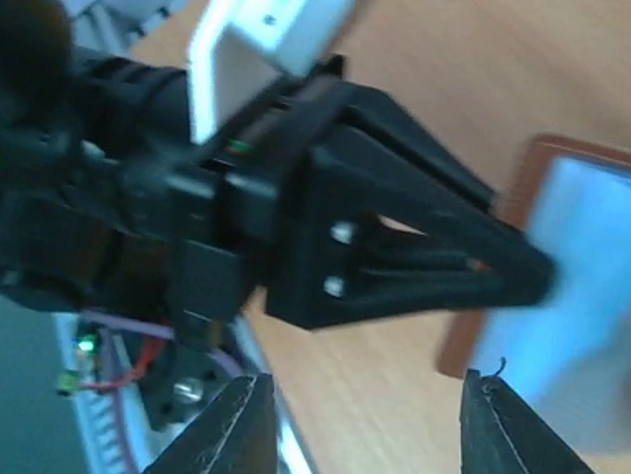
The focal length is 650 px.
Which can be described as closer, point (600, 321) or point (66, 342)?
point (600, 321)

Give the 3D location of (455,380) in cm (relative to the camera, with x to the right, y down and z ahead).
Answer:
(7.4, 7.6, 34.7)

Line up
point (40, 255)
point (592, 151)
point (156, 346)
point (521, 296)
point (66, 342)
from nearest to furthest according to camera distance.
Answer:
point (592, 151) < point (521, 296) < point (40, 255) < point (156, 346) < point (66, 342)

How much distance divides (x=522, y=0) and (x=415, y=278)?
286 millimetres

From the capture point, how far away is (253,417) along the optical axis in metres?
0.08

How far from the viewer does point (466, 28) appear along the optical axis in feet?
1.38

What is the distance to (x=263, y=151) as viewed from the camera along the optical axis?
0.565 feet

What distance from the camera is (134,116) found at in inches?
7.86

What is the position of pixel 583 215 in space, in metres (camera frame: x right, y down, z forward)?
(0.074, -0.006, 0.173)

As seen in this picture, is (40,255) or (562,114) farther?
(562,114)

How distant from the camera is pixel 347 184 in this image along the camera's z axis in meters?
0.17

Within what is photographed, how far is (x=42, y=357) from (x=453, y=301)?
38.2cm

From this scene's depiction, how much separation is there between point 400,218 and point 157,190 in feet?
0.24

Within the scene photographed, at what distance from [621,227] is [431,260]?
0.06 m

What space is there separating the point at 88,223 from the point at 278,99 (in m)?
0.19

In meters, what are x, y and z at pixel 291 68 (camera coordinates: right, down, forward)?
(-0.006, -0.043, 0.163)

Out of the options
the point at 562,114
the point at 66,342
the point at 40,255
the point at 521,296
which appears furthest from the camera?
the point at 66,342

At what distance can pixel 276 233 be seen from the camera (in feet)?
0.58

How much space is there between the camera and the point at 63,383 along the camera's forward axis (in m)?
0.41

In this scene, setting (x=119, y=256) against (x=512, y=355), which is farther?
(x=119, y=256)

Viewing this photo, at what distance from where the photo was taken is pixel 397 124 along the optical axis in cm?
19.8

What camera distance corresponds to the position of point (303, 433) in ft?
1.24

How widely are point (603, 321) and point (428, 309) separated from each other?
0.05 metres
